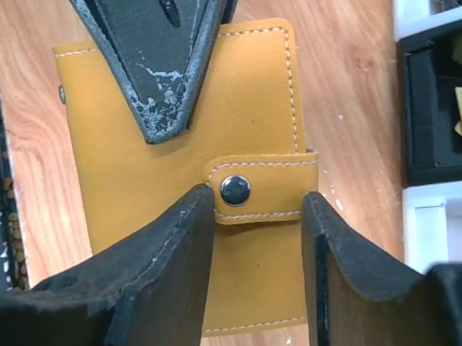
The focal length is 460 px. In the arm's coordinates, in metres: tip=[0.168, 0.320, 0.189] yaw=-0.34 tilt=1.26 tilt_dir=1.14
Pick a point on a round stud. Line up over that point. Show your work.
Round stud: pixel (234, 188)
Where the gripper would land: (256, 197)
Offset right in the picture ≈ -0.008 m
Offset up in the picture ≈ 0.001 m
Picture right, in the arm's axes = (cos(yaw), sin(yaw)) = (cos(-0.34), sin(-0.34)) = (0.943, -0.333)
Picture up, in the arm's axes = (-sin(yaw), cos(yaw)) = (0.333, 0.943)
Move = offset right × picture right + offset up × picture up = -0.008 × (0.943, -0.333) + 0.001 × (0.333, 0.943) = (-0.007, 0.004) m
Goal = tip + move = (0.168, 0.320) + (-0.007, 0.004) = (0.161, 0.324) m
Length of the move = √((-0.007)² + 0.004²) = 0.008 m
Already lined up (within 0.02 m)? 0.008 < 0.02, so yes
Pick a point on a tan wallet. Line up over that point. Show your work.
Tan wallet: pixel (243, 139)
Where the gripper would land: (256, 197)
Offset right in the picture ≈ -0.007 m
Offset up in the picture ≈ 0.016 m
Picture right, in the arm's axes = (cos(yaw), sin(yaw)) = (cos(-0.34), sin(-0.34)) = (0.943, -0.333)
Picture up, in the arm's axes = (-sin(yaw), cos(yaw)) = (0.333, 0.943)
Move = offset right × picture right + offset up × picture up = -0.007 × (0.943, -0.333) + 0.016 × (0.333, 0.943) = (-0.001, 0.017) m
Goal = tip + move = (0.168, 0.320) + (-0.001, 0.017) = (0.167, 0.337) m
Length of the move = √((-0.001)² + 0.017²) = 0.017 m
Already lined up (within 0.02 m)? 0.017 < 0.02, so yes
